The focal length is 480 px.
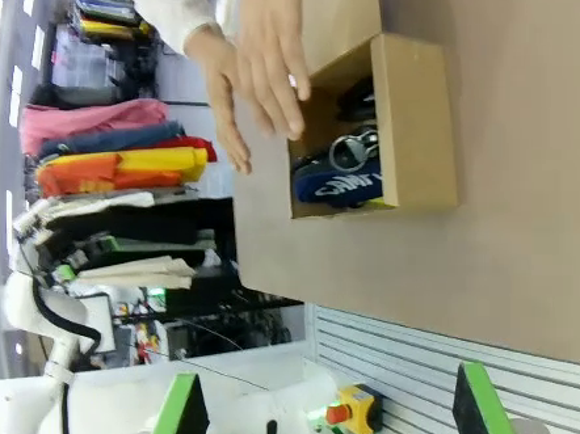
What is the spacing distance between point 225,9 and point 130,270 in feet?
5.399

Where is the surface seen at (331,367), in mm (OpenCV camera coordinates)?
(89, 332, 1005)

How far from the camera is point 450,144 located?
1.567 ft

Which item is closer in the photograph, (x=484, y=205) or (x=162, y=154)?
(x=484, y=205)

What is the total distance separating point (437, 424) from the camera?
0.694 meters

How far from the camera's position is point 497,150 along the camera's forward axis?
0.425m

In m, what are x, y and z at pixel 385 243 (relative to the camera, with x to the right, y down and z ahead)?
(0.122, 0.033, 0.601)

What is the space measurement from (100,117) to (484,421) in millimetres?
2165

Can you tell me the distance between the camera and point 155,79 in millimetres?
6645

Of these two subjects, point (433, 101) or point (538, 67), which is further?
point (433, 101)

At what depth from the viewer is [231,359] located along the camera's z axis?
205.2cm

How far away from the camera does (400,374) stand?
0.783 m

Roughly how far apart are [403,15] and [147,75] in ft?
21.830

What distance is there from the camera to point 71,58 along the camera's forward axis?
20.584 ft

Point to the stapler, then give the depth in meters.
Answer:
(351, 146), 0.481 meters

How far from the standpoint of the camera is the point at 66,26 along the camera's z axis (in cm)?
630.1

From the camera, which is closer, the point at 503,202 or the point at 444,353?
the point at 503,202

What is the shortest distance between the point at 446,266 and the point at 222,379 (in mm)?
1646
